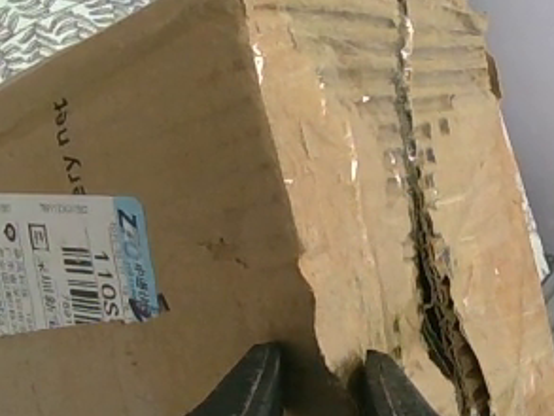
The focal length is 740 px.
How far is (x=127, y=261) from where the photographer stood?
166 millimetres

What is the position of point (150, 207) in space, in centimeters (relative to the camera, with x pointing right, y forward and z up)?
(-2.6, 15.8, 0.0)

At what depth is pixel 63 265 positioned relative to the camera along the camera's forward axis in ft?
0.60

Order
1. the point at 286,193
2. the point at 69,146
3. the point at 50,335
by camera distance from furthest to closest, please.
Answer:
1. the point at 50,335
2. the point at 69,146
3. the point at 286,193

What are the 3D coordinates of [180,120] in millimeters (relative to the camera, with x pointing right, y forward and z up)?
(-18, 148, 17)

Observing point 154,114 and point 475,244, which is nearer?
point 154,114

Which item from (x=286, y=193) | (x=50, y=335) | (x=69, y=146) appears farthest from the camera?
(x=50, y=335)

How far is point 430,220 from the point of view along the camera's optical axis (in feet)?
0.56

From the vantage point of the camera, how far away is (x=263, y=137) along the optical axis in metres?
0.14

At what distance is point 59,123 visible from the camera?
17.2 cm

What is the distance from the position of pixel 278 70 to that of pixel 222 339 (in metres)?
0.06

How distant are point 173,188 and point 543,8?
2.090ft

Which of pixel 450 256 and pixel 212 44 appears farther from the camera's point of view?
pixel 450 256

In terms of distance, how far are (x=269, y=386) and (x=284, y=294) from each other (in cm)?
2.4

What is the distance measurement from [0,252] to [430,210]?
112 millimetres

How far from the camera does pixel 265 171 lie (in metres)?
0.14

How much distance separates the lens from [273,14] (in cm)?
14.1

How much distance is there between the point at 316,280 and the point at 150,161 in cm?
4.4

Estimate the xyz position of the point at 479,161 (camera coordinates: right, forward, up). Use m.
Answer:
(0.053, 0.192, 0.012)

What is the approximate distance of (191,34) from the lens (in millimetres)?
143

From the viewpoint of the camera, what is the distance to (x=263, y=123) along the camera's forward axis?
136mm

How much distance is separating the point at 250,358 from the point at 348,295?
2.4 cm
